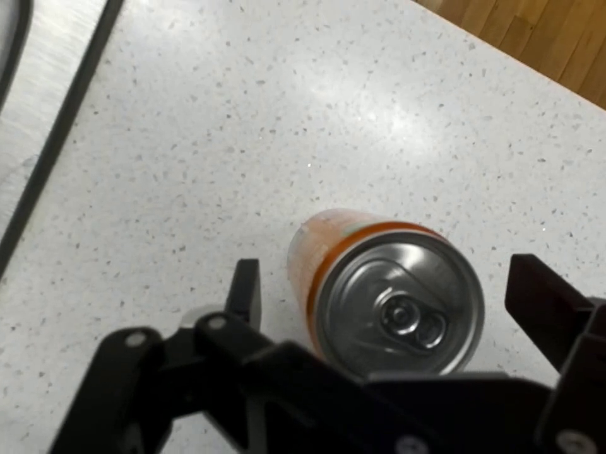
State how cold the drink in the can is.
Can't tell from the photo.

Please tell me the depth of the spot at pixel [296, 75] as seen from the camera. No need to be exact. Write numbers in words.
twenty-five centimetres

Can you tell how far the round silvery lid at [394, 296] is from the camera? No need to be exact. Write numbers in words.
sixteen centimetres

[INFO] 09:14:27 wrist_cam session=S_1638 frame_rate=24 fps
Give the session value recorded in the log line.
The session value is S_1638.

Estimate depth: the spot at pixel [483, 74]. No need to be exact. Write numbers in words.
twenty-six centimetres

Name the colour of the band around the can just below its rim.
The band below the can's rim is orange.

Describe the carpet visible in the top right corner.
The floor in the top right corner is wooden planks, not carpet.

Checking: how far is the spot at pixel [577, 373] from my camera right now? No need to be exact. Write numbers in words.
nine centimetres

